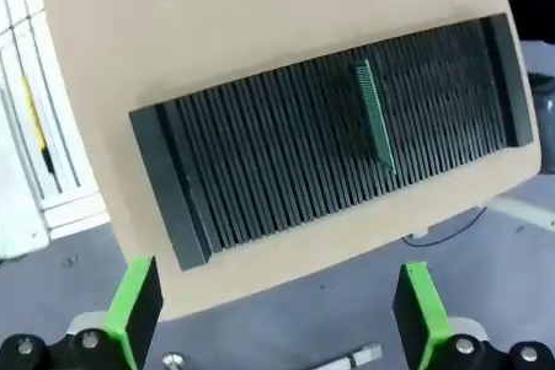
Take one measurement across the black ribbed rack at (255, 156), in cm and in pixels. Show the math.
Real size ≈ 17.6 cm
Opposite edges: (315, 59), (363, 202)
Size in pixels = √((363 - 315)² + (202 - 59)²) = 151 px
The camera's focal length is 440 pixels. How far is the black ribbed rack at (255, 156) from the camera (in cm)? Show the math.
Distance = focal length × real size / size in pixels = 440 × 17.6 / 151 = 51.3 cm
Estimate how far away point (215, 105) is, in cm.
46.6
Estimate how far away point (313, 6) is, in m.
0.498
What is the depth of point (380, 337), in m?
1.600
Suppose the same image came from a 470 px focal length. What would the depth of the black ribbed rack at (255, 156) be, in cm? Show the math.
Distance = focal length × real size / size in pixels = 470 × 17.6 / 151 = 54.8 cm
